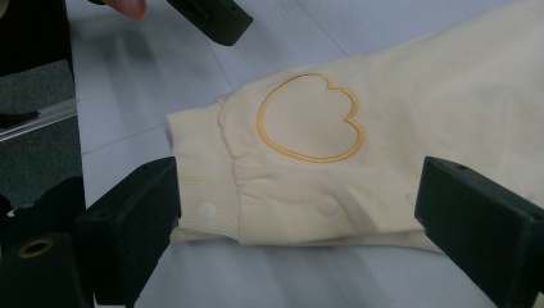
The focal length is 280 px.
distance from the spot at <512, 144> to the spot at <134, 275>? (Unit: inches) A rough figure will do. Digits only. 7
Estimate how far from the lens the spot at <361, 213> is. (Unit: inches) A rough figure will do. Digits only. 5
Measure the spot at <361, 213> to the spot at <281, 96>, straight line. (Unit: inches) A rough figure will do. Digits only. 3
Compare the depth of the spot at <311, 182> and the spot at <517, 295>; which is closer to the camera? spot at <517, 295>
